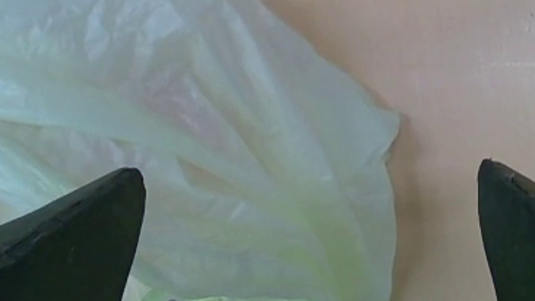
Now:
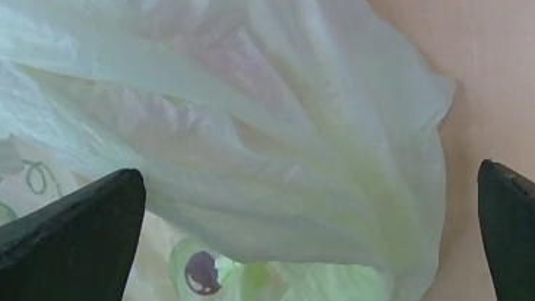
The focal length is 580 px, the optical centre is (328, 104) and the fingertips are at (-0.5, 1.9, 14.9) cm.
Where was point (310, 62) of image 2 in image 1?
[253, 102]
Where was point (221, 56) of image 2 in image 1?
[168, 101]
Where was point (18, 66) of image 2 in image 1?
out of view
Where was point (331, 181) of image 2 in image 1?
[280, 217]
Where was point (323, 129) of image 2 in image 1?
[272, 168]
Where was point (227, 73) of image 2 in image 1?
[173, 117]
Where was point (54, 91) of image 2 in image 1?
[2, 137]
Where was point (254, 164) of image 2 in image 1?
[202, 202]
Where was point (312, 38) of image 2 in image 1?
[253, 80]
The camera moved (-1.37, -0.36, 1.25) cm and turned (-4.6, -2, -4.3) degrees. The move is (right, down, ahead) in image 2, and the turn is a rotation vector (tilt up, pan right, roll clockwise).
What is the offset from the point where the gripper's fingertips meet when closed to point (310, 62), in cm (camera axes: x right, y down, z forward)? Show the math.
Same point in image 1: (253, 102)
Lens distortion: small
With the camera's turn undone = (253, 102) rotated by (4.6, 2, 4.3) degrees = (275, 51)
Disparity in x = 275 − 310 = -35 px
Pixels from centre = 275 − 328 = -53 px
Depth = (focal length × move right − pixels from centre × move ahead) ÷ disparity = (580 × (-1.37) − (-53) × 1.25) ÷ (-35) = (-794.6 − (-66.25)) ÷ (-35) = -728.35 ÷ (-35) = 20.8 cm
Right of the camera = (x − centre x) × depth ÷ focal length = (310 − 328) × 20.8 ÷ 580 = -0.6 cm
Down from the camera = (y − centre y) × depth ÷ focal length = (62 − 104) × 20.8 ÷ 580 = -1.5 cm
Offset = (right, down, depth) − fingertips = (-0.6, -1.5, 20.8) − (-0.5, 1.9, 14.9) = (-0.1, -3.4, 5.9) cm
Would the fingertips close on that exact spot? no
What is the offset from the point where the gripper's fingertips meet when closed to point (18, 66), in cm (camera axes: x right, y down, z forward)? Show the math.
Same point in image 1: out of view, so can't triangulate
Estimated depth ≈ 17.1 cm
Right of the camera ≈ -9.3 cm
Down from the camera ≈ -1.1 cm
Offset = (right, down, depth) − fingertips = (-9.3, -1.1, 17.1) − (-0.5, 1.9, 14.9) = (-8.8, -3.0, 2.2) cm
Would the fingertips close on that exact spot? no
